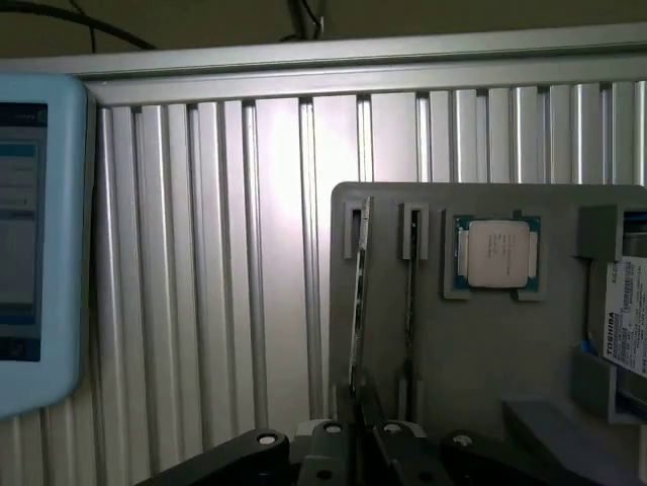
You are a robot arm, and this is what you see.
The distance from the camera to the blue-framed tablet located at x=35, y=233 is 25.1 cm.
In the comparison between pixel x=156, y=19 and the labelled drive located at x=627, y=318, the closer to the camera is the labelled drive located at x=627, y=318.
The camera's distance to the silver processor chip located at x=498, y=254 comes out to 24.6 cm.
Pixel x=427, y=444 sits 9.9 cm from the camera.
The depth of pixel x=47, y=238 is 24.6 cm.
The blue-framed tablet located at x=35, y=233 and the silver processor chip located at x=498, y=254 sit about 29.2 cm from each other.
